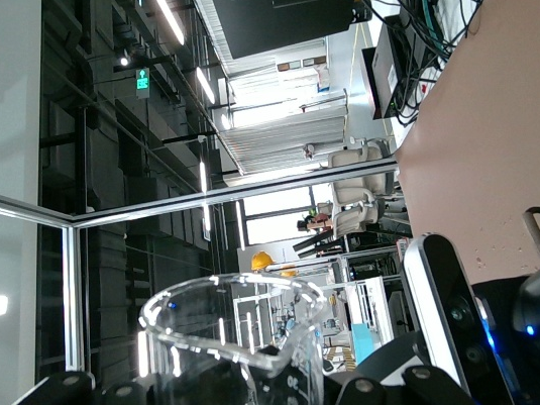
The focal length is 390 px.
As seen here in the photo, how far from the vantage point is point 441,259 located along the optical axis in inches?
9.17

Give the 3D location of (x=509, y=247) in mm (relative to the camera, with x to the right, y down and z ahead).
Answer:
(399, 76, 635)

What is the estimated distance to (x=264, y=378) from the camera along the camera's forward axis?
0.10 m

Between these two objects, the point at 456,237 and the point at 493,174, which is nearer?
the point at 493,174

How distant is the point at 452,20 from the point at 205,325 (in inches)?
30.98

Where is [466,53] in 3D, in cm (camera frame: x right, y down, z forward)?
(34.5, -26.2, 67.2)

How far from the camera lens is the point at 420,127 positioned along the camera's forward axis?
0.98 m

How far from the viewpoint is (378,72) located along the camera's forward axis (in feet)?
3.79

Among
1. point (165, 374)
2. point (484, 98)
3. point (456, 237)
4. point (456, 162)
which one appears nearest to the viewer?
point (165, 374)

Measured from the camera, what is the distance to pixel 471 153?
717mm

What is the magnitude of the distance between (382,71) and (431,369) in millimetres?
1128

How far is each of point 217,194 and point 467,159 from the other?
2.622 feet

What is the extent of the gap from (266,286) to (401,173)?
118.5 cm

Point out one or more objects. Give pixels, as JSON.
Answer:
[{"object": "beaker", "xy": [238, 348]}]

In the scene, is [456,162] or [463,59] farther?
[456,162]

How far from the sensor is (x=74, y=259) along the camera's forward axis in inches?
52.77

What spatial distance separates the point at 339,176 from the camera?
129.5 centimetres

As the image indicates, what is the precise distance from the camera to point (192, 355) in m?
0.10
